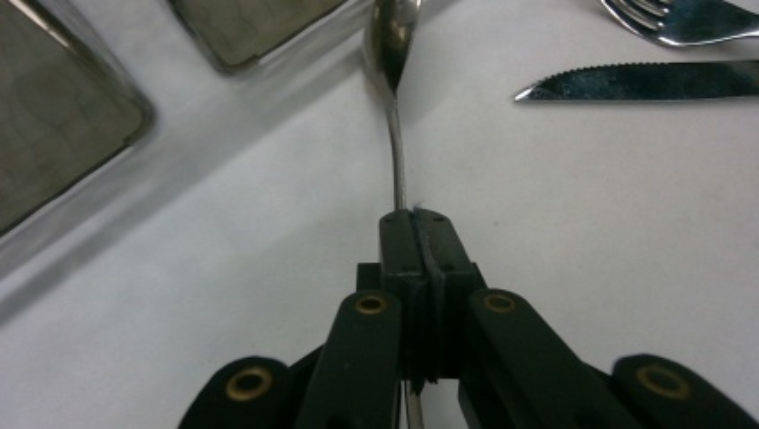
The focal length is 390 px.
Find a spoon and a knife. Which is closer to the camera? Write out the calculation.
Spoon: pixel (389, 38), depth ≈ 10.7 cm
Knife: pixel (724, 79), depth ≈ 13.5 cm
Depths: 10.7 < 13.5
Closer to the camera: spoon
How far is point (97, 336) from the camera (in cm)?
12.1
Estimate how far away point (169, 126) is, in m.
0.136
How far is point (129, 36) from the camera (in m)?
0.143
